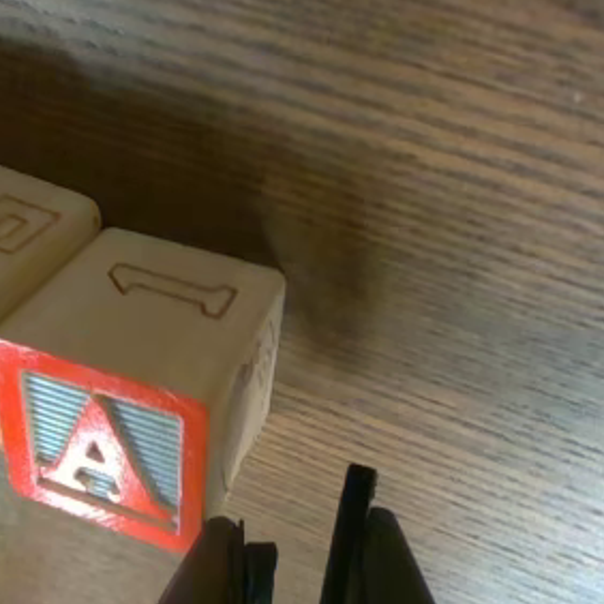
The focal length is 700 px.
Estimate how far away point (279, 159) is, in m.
0.092
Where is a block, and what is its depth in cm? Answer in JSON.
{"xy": [129, 356], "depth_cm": 8.5}
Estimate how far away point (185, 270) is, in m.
0.098
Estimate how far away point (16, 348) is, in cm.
8.5
